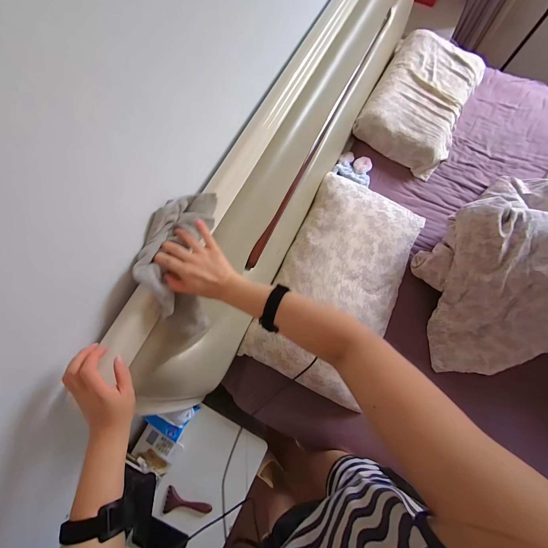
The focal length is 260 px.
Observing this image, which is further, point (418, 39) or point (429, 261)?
point (418, 39)

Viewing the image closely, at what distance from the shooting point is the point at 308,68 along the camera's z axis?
2.094 feet

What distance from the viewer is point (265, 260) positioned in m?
0.793

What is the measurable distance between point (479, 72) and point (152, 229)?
147.4cm

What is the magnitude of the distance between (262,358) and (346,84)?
0.891 metres

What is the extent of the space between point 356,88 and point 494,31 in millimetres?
1322

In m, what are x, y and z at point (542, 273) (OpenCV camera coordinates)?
(0.698, -0.002, 0.677)

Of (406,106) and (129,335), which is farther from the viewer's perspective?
(406,106)

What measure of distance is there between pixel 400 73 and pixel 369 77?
14.7 cm

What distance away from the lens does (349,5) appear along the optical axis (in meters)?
0.732

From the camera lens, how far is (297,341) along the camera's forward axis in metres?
0.400

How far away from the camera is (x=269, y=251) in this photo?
80.8 centimetres

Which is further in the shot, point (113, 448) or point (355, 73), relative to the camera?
point (355, 73)

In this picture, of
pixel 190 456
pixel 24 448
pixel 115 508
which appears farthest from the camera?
pixel 190 456

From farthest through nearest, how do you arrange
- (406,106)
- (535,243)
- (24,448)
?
(406,106)
(535,243)
(24,448)

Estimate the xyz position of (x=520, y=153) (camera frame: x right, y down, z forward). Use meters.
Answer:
(1.014, -0.494, 1.071)

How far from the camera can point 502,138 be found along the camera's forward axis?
1085 millimetres

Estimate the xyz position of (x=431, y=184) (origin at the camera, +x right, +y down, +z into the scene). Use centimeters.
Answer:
(63.0, -35.8, 104.0)

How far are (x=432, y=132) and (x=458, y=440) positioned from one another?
3.679 feet

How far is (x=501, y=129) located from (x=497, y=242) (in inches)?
29.20

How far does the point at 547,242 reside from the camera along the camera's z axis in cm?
68.7

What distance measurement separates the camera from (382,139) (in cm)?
102.2

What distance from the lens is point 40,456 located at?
432 millimetres
